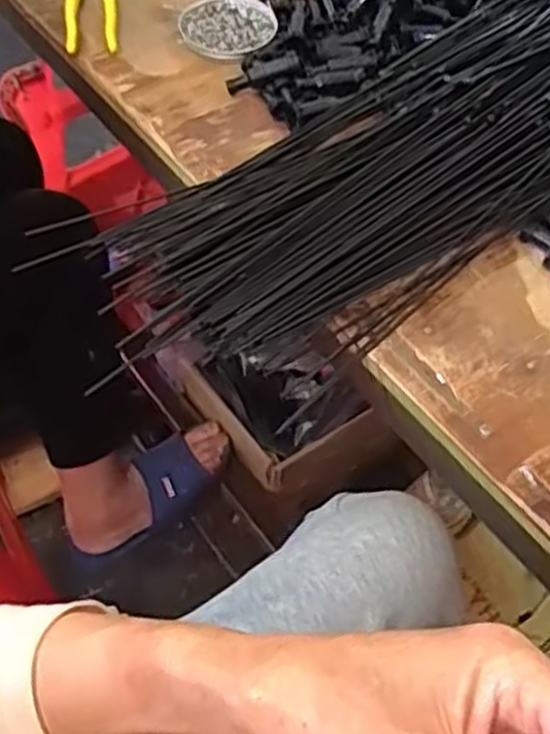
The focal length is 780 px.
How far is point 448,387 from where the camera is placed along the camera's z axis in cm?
51.0

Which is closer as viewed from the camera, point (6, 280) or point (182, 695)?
point (182, 695)

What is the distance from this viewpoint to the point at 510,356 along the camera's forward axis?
52.5cm

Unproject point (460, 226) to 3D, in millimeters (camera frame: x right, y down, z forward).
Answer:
(137, -103, 555)

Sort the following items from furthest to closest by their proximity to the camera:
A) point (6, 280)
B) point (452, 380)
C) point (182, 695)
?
point (6, 280), point (452, 380), point (182, 695)

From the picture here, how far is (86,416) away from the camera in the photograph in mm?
1374

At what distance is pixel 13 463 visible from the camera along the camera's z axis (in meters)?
1.364

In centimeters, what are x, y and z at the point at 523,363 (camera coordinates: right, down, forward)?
(17.2, -0.3, 52.2)

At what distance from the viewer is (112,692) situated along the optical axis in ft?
0.941

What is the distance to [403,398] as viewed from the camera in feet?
1.681

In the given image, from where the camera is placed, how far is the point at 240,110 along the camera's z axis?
675mm

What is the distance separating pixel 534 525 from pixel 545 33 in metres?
0.456

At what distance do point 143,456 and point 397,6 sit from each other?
66.4 centimetres

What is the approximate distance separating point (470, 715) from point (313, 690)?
46mm

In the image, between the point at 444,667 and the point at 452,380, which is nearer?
the point at 444,667

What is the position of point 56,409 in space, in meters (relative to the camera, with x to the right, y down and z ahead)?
(-0.365, 0.071, 1.362)

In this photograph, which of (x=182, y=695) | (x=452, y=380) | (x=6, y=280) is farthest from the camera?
(x=6, y=280)

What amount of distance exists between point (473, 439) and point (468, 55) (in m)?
0.378

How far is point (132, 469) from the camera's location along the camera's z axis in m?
1.076

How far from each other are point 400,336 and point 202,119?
27.9 cm

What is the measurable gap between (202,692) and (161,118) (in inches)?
20.82

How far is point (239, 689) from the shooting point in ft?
0.808
